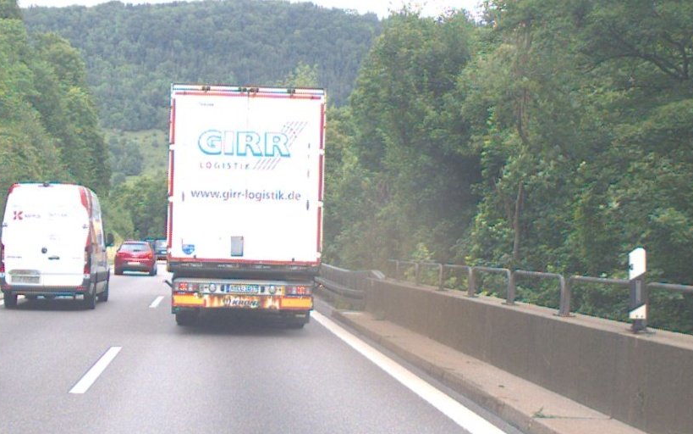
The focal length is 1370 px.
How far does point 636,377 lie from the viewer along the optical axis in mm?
11158

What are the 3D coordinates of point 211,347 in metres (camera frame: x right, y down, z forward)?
(-1.94, 1.79, 19.65)

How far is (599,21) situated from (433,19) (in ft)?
85.3

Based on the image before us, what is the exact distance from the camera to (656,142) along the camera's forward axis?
27468 millimetres

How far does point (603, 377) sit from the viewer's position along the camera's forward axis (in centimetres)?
1199

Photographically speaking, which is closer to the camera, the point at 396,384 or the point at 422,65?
the point at 396,384

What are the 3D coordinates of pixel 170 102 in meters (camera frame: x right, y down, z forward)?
(-2.74, -1.69, 21.18)

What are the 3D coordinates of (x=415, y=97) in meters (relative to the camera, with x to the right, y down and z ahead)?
(2.48, -4.09, 49.79)

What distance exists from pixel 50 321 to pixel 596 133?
58.0ft

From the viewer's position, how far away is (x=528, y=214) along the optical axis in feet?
127

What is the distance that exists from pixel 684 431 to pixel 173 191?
1276cm

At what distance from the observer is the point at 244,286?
2197cm

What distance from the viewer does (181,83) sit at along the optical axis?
21.6 m

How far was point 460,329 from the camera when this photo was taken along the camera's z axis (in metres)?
18.9

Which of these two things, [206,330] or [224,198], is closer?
[224,198]

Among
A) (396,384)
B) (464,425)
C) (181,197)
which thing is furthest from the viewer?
(181,197)

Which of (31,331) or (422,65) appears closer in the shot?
(31,331)

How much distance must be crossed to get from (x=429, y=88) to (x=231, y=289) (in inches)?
1173

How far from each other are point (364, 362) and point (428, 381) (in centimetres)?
241

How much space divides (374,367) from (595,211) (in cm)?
1425

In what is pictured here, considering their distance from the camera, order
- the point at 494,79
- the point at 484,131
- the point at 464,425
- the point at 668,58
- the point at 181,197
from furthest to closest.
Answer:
the point at 484,131 > the point at 494,79 > the point at 668,58 > the point at 181,197 > the point at 464,425

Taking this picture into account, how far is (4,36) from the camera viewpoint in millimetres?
53005

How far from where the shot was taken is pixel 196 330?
23.3 meters
